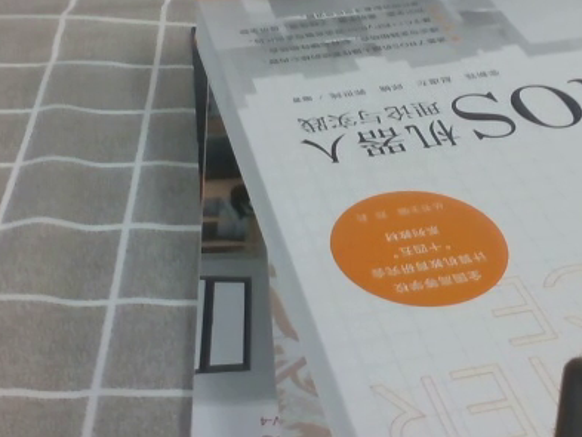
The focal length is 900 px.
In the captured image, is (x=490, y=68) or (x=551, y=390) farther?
(x=490, y=68)

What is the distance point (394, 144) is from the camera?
0.29 metres

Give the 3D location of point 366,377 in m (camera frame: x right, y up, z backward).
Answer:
(0.018, -0.037, -0.210)

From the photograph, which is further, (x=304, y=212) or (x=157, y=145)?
(x=157, y=145)

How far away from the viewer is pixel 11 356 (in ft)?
0.97

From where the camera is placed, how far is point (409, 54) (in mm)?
333

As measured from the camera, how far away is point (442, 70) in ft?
1.07

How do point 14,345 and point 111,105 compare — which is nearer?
point 14,345

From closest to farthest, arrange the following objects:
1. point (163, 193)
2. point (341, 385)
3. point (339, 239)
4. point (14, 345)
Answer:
point (341, 385) < point (339, 239) < point (14, 345) < point (163, 193)

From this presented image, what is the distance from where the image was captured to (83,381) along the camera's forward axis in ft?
0.94

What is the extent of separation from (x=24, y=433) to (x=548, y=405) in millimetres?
156

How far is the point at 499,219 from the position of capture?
257mm

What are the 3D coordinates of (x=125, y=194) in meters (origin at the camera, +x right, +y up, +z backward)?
(-0.066, 0.009, -0.361)

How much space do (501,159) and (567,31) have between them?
92 millimetres

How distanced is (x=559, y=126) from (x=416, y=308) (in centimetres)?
10.2

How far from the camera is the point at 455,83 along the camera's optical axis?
0.32m

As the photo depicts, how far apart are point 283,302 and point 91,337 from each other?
0.09 metres

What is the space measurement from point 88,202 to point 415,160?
14.2cm

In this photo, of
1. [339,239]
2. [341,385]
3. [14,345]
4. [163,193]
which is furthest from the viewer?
[163,193]

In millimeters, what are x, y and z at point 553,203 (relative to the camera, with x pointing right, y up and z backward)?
(77, 4, -264)

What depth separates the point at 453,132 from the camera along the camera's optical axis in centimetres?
29.3

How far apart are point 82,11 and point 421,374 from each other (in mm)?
335

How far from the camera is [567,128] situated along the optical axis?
0.966 feet
